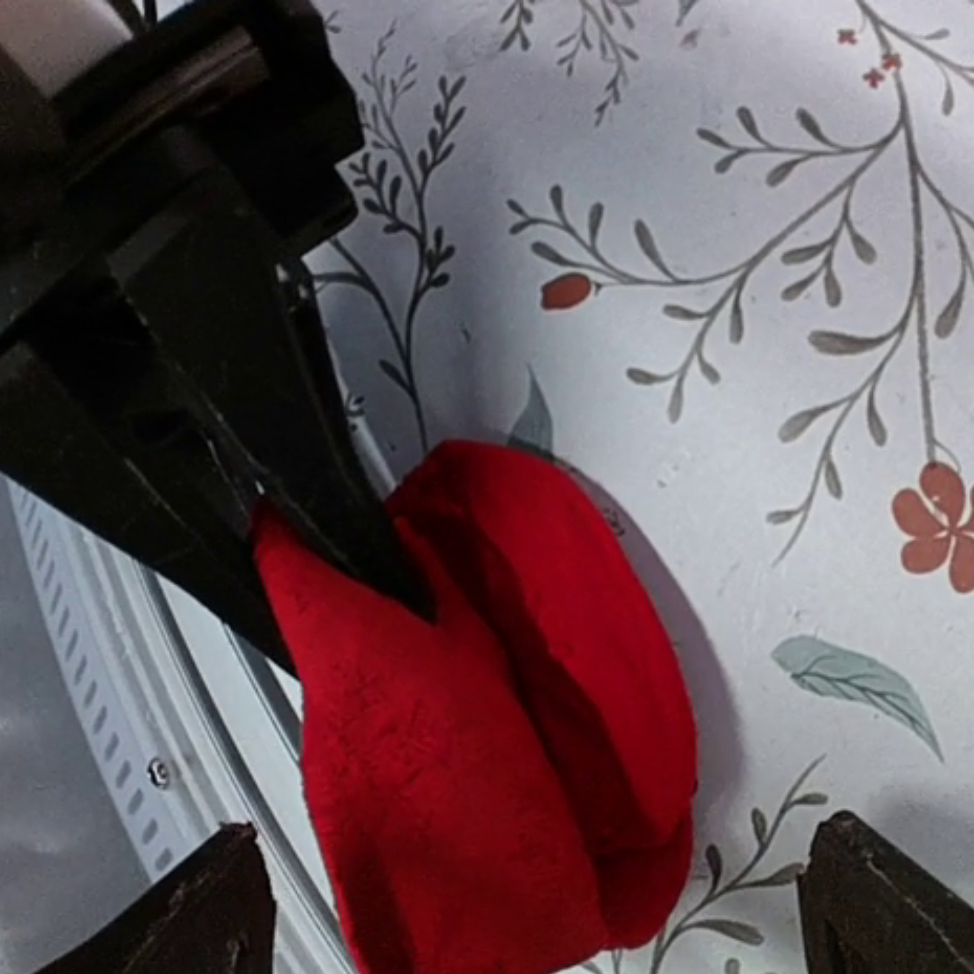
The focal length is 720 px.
How much more forward travel do the fingers need to be level with the socks at [484, 734] (cm)?
Answer:
1.3 centimetres.
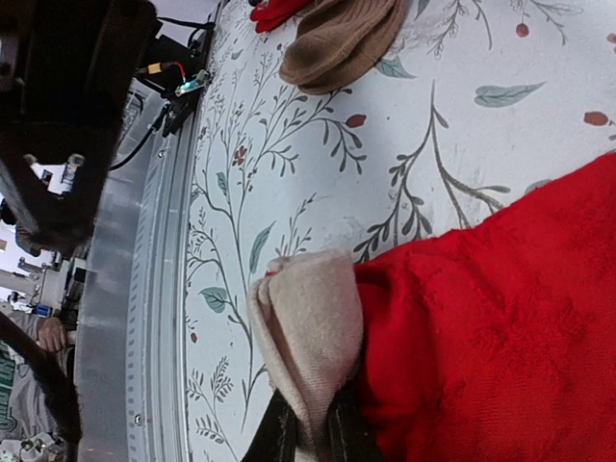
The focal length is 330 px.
How much more forward travel do the fingers need to be level with the brown sock at [342, 38]?
A) 10.4 centimetres
B) 17.4 centimetres
Answer:
A
